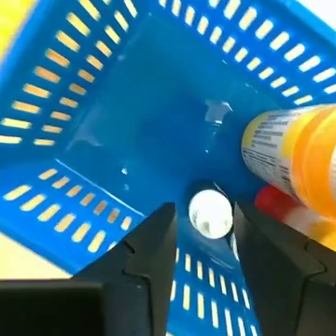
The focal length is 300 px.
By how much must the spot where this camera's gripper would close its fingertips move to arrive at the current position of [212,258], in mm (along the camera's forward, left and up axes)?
(58, -9, -32)

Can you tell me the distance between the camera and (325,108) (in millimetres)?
90

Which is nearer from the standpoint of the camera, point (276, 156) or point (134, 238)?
point (134, 238)

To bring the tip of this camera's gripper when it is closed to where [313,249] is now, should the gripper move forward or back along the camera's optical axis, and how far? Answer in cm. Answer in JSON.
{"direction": "back", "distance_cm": 3.8}

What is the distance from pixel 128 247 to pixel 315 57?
0.09m

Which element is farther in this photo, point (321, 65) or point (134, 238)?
point (321, 65)

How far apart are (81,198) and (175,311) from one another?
6.4 cm

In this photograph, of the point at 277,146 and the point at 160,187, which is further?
the point at 160,187

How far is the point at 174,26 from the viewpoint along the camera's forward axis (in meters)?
0.14

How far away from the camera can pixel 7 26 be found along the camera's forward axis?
14.7cm

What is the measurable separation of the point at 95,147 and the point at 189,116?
4.9 centimetres

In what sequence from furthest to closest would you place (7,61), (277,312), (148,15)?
(148,15) → (7,61) → (277,312)

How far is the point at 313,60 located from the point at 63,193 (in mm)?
115

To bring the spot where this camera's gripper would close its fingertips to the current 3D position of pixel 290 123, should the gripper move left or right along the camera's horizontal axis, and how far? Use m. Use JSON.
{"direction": "right", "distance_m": 0.026}

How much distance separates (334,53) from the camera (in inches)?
3.95

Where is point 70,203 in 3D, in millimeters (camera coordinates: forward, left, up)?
(134, 42, -15)

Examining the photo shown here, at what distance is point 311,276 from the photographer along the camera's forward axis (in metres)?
0.06

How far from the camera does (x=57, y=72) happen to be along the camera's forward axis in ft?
0.38

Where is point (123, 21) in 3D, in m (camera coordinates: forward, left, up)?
(0.137, 0.020, 0.066)

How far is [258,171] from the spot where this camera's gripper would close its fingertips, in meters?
0.04

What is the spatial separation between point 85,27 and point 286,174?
0.09m

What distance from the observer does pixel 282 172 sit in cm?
10.1

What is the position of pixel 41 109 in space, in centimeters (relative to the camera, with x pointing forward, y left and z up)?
(12.1, 4.9, 2.3)

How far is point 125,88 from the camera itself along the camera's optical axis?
14.9 centimetres

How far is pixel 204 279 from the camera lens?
0.15 meters

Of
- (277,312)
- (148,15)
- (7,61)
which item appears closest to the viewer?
(277,312)

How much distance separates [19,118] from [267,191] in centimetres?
11.3
